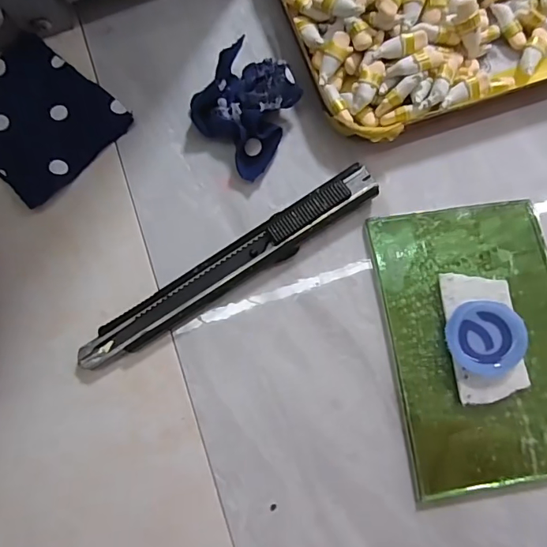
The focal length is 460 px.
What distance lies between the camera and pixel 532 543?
0.166 m

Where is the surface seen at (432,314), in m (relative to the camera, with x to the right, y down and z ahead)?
(0.060, 0.016, 0.177)

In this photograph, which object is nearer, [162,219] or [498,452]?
[498,452]

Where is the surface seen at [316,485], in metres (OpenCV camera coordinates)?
(0.016, 0.079, 0.171)

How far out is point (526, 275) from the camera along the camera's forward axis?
180 mm

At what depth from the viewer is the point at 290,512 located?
0.170 metres

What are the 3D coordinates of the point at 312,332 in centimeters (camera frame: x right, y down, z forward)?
(1.5, 2.4, 18.3)

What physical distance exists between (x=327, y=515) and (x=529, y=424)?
8.0 centimetres

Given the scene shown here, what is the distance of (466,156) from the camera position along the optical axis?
193mm

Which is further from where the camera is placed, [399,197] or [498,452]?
[399,197]

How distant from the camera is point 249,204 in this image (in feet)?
0.631

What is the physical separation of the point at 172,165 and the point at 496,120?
0.137 metres

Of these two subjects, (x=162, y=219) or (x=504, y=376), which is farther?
(x=162, y=219)

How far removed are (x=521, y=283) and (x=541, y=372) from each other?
33 millimetres

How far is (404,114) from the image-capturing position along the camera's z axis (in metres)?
0.183

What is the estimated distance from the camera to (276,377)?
180mm

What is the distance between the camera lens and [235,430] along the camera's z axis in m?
0.176

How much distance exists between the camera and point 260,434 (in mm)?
175

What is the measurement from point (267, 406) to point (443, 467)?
0.067 m

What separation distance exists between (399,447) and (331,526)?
3.8 centimetres
